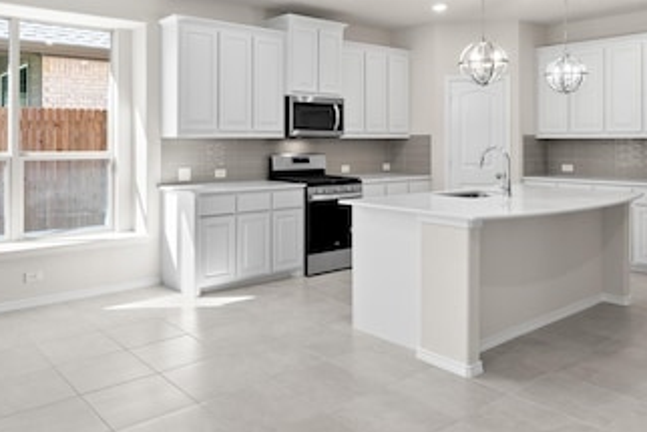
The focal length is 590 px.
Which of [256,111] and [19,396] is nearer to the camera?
[19,396]

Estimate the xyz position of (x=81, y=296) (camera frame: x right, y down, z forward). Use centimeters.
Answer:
(-203, 66, 489)

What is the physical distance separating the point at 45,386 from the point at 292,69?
12.3 feet

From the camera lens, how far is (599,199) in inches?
174

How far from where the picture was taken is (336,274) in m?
6.04

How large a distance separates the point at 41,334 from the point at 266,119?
2810mm

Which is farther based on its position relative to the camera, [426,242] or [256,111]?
[256,111]

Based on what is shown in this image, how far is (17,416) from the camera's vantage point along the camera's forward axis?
285 centimetres

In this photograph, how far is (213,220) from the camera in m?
5.12

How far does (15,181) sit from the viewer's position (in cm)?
467

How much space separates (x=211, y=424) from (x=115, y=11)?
142 inches

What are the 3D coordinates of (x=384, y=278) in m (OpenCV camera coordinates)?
(0.38, 0.39, 4.04)

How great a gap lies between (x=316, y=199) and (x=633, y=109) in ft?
11.3

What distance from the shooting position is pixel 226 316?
4526mm

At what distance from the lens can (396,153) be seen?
768 cm

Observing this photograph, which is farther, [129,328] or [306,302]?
[306,302]

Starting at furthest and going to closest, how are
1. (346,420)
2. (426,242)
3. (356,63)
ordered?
(356,63), (426,242), (346,420)

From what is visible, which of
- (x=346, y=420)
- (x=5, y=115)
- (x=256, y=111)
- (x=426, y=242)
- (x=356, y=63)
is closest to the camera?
(x=346, y=420)

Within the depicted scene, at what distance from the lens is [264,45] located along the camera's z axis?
5623 millimetres

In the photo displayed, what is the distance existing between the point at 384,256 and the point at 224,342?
47.0 inches

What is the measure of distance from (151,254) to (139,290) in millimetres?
338

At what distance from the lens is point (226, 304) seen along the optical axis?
485 cm

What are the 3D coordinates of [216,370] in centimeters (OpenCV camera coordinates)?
(-63, 87, 348)
